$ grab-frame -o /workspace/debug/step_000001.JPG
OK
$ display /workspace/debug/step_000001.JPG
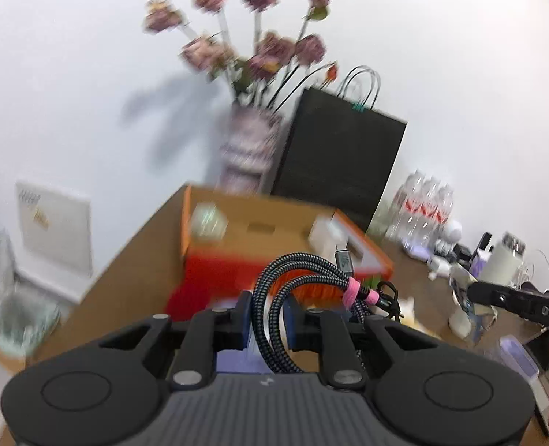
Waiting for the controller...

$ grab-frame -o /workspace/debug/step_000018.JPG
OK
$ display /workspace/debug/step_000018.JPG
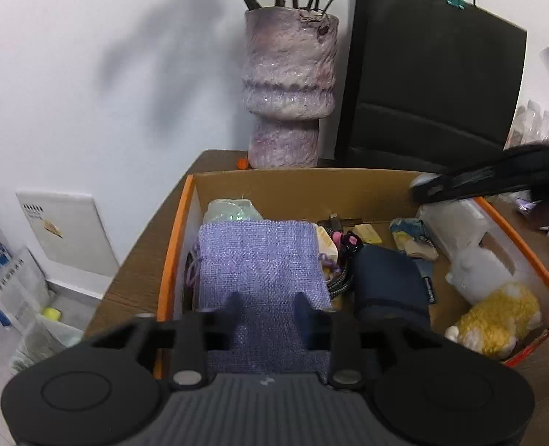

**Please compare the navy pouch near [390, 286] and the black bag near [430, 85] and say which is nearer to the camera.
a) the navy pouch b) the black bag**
a

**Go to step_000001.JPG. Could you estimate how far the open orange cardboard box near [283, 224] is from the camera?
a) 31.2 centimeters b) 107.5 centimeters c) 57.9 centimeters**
c

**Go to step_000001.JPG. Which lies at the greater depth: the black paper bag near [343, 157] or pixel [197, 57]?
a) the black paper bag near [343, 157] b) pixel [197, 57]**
a

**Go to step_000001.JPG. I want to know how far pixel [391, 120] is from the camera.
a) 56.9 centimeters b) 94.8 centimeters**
a

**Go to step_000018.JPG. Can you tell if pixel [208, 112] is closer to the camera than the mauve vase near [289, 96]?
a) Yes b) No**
b

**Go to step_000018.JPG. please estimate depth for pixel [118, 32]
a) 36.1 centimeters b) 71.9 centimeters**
a

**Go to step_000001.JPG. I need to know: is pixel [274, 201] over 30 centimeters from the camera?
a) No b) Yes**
b

